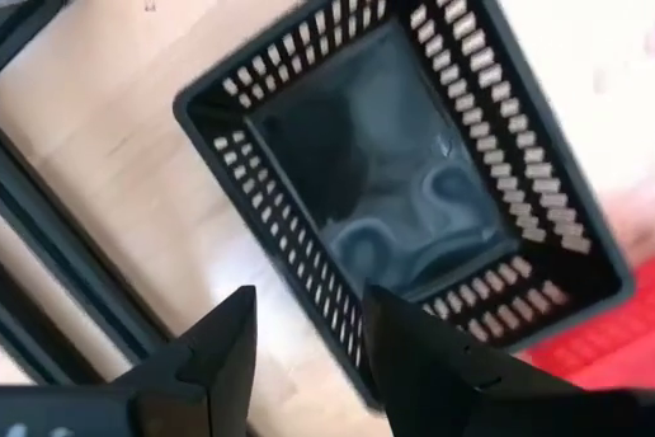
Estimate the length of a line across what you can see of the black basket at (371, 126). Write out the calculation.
Real span ≈ 11.1 cm
Edges: (266, 251), (549, 109)
Span in pixels = √((549 - 266)² + (251 - 109)²) = 317 px
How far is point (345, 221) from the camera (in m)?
0.207
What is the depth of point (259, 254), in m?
0.214
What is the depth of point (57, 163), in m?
0.212
